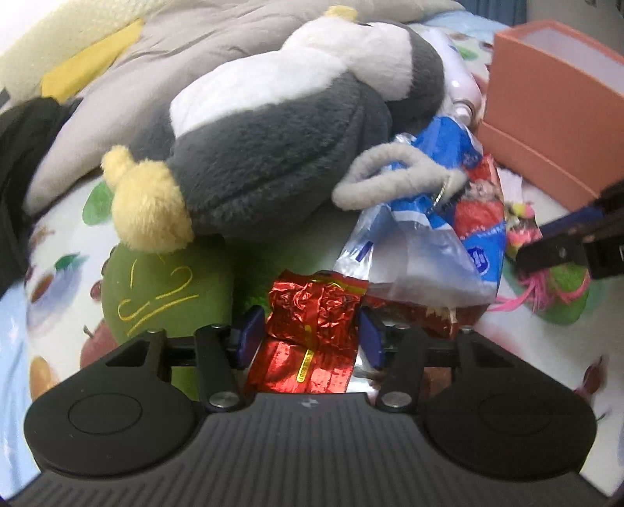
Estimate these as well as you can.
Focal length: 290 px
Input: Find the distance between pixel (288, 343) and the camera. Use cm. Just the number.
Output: 15.6
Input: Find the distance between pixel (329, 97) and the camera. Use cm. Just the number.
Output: 15.9
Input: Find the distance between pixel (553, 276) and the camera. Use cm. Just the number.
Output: 15.0
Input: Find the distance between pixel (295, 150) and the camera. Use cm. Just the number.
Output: 13.9
